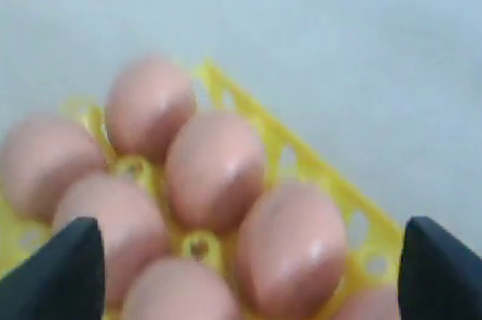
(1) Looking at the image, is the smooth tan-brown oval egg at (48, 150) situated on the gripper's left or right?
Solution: left
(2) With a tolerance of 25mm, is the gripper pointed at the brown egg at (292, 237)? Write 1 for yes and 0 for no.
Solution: 0
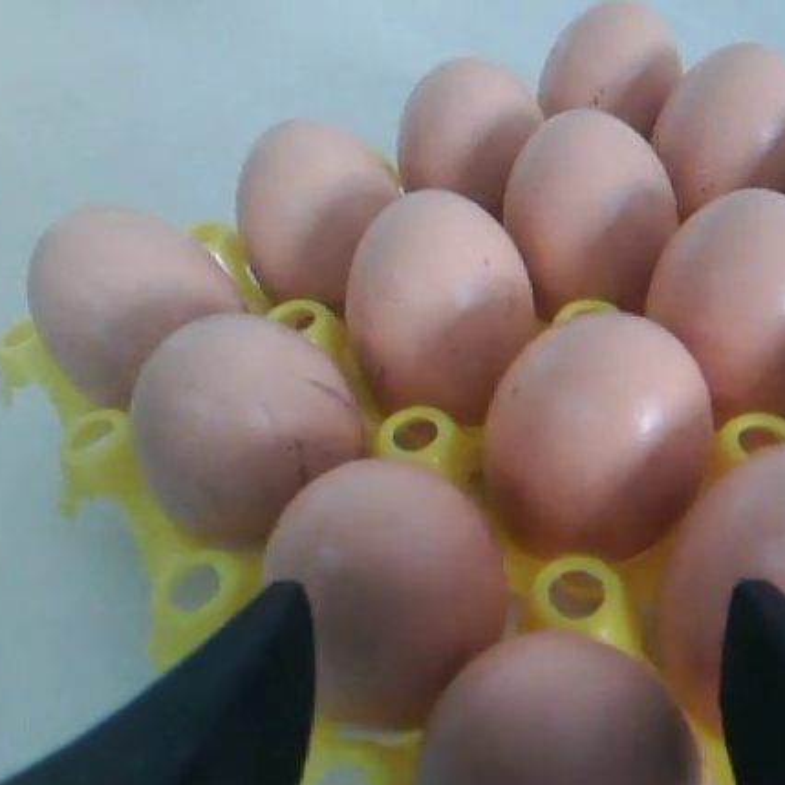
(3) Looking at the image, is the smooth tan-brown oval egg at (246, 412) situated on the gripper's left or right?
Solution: left
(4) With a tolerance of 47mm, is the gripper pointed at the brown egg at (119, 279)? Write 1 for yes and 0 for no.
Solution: 0
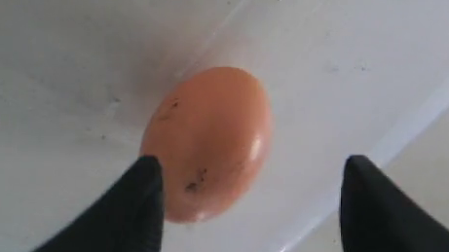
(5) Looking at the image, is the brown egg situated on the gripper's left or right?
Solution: left
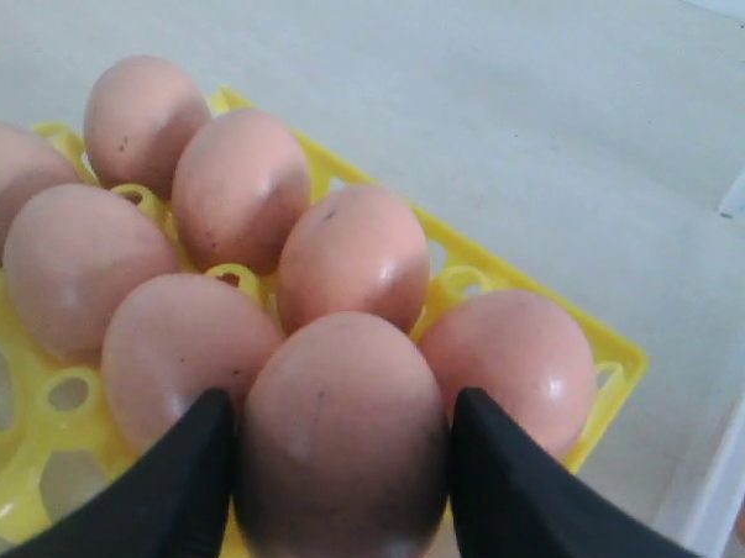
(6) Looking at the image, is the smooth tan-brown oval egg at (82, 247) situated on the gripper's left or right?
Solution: left
